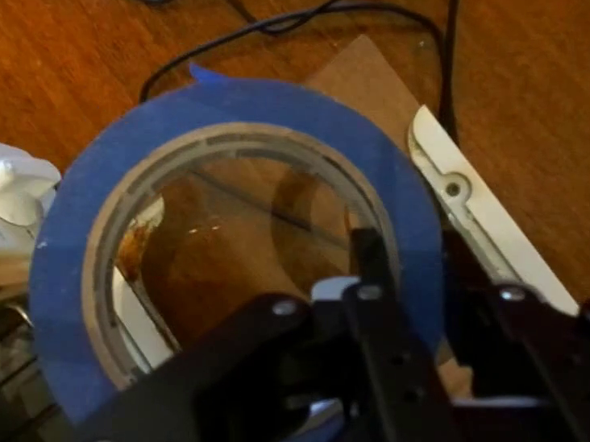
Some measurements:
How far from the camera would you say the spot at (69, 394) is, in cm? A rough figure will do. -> 15 cm
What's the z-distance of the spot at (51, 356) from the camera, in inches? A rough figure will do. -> 6 in
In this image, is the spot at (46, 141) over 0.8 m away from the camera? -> no
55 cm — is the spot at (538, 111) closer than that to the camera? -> yes
